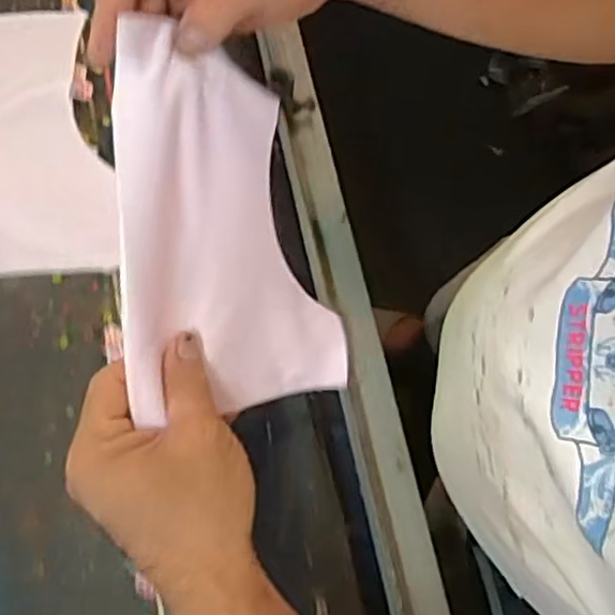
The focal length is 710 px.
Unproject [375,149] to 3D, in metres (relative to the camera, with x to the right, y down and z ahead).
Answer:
(0.117, -0.271, 1.189)

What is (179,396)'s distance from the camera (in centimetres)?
39.8

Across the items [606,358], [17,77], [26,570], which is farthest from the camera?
[17,77]

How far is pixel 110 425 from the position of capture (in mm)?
381

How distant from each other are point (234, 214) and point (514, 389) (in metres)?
0.195

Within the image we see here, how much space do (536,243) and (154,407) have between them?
240 mm

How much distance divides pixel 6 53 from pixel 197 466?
1.359 ft

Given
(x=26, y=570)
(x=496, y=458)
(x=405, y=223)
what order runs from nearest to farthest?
(x=496, y=458), (x=26, y=570), (x=405, y=223)

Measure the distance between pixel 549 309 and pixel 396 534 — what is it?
0.219 m

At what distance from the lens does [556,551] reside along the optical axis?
37.0 centimetres

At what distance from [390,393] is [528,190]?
2.497 ft

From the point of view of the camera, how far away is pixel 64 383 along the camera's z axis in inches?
20.89

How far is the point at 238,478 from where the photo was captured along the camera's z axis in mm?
388

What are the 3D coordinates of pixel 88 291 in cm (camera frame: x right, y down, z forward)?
(-16.3, -1.4, 54.9)

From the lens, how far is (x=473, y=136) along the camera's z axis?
1.164 metres

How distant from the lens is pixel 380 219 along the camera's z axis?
1235mm

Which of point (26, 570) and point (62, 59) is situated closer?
point (26, 570)

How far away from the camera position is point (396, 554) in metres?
0.512

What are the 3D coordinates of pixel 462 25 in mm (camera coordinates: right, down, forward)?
(100, -182, 438)

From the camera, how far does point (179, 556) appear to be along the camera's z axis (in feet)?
1.186

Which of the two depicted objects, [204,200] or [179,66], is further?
[204,200]

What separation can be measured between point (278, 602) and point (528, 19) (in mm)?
361
